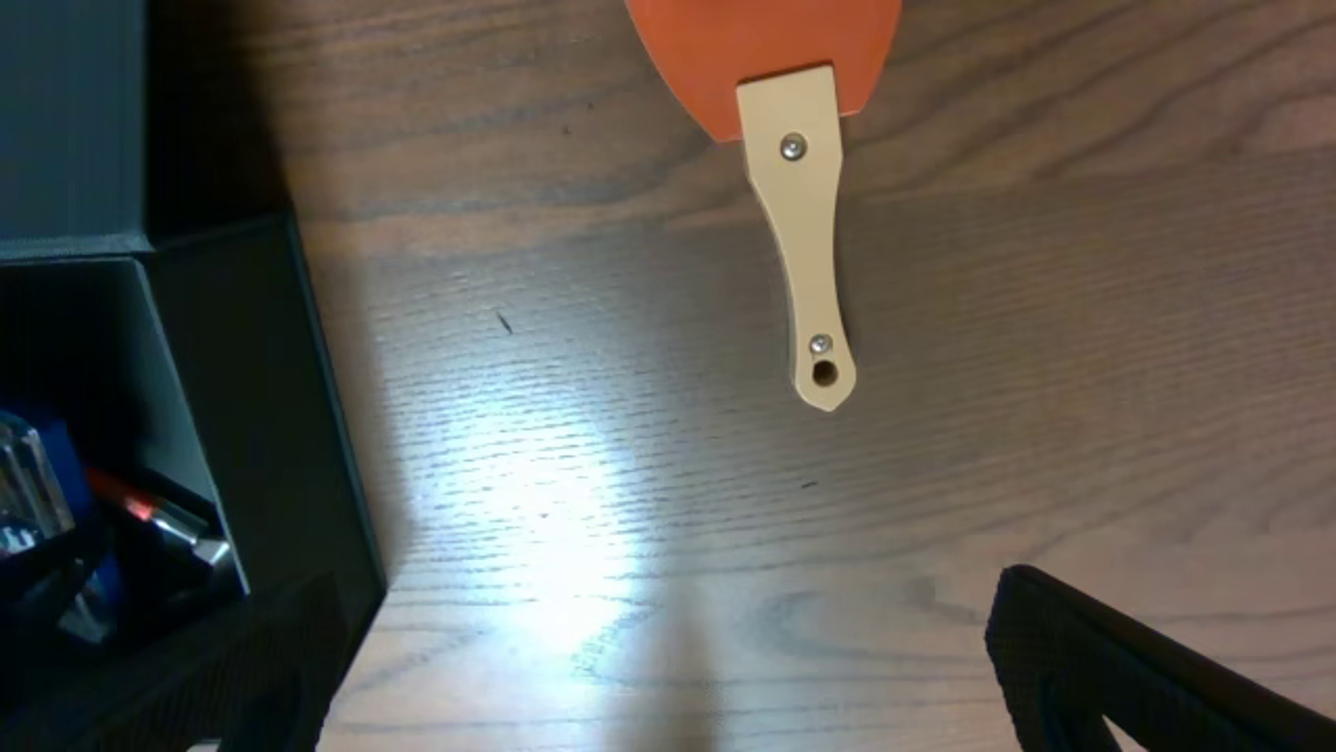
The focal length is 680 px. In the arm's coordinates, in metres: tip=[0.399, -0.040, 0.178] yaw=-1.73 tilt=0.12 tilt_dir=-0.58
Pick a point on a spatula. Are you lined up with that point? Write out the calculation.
Spatula: pixel (767, 63)
Spot straight below the gripper: (642, 310)
Error right in the picture ≈ 0.042 m
Error up in the picture ≈ 0.090 m
Picture right, in the arm's axes = (cos(yaw), sin(yaw)) = (cos(-1.73), sin(-1.73)) = (-0.159, -0.987)
Picture up, in the arm's axes = (-sin(yaw), cos(yaw)) = (0.987, -0.159)
Move = error right · picture right + error up · picture up = 0.042 · (-0.159, -0.987) + 0.090 · (0.987, -0.159) = (0.082, -0.056) m
Goal = tip + move = (0.399, -0.040) + (0.082, -0.056) = (0.481, -0.096) m
Length of the move = √(0.082² + (-0.056)²) = 0.099 m
Lined up (within 0.02 m)? 0.099 ≥ 0.02, so no
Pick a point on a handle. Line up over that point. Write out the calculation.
Handle: pixel (785, 103)
Spot straight below the gripper: (642, 310)
Error right in the picture ≈ 0.049 m
Error up in the picture ≈ 0.078 m
Picture right, in the arm's axes = (cos(yaw), sin(yaw)) = (cos(-1.73), sin(-1.73)) = (-0.159, -0.987)
Picture up, in the arm's axes = (-sin(yaw), cos(yaw)) = (0.987, -0.159)
Move = error right · picture right + error up · picture up = 0.049 · (-0.159, -0.987) + 0.078 · (0.987, -0.159) = (0.069, -0.061) m
Goal = tip + move = (0.399, -0.040) + (0.069, -0.061) = (0.468, -0.101) m
Length of the move = √(0.069² + (-0.061)²) = 0.092 m
Lined up before moving (within 0.02 m)? 0.092 ≥ 0.02, so no
